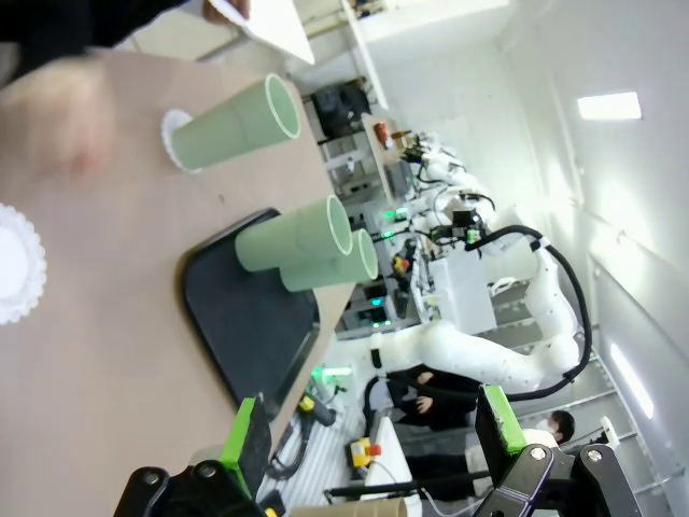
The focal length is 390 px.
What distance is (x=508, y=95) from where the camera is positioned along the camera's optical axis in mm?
4571

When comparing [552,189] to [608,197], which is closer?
[608,197]

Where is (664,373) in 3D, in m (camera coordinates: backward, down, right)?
(-2.433, 0.916, 2.722)

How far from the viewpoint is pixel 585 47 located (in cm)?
247.2

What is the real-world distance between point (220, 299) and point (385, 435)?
0.98m

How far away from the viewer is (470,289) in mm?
2503

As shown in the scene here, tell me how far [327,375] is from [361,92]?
3.07 meters

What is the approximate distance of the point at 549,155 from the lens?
13.870 feet

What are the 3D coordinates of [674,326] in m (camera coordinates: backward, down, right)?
(-2.230, 0.477, 2.556)

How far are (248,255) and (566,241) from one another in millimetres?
4882

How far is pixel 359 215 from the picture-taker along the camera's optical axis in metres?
2.55

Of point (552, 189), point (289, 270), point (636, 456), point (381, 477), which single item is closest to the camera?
point (289, 270)

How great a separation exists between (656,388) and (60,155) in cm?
399.7

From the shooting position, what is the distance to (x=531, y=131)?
180.81 inches

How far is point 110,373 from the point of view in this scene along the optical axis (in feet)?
1.03

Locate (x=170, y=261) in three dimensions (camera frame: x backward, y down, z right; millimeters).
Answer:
(-438, -5, -207)

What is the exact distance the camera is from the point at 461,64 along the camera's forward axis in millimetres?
4567

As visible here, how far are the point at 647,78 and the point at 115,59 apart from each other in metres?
2.91

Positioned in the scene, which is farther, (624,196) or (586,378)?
(586,378)

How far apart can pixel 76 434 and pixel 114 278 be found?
0.525ft

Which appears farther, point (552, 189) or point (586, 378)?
point (552, 189)

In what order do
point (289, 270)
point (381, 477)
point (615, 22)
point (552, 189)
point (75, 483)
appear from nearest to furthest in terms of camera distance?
point (75, 483), point (289, 270), point (381, 477), point (615, 22), point (552, 189)

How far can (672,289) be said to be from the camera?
2210mm
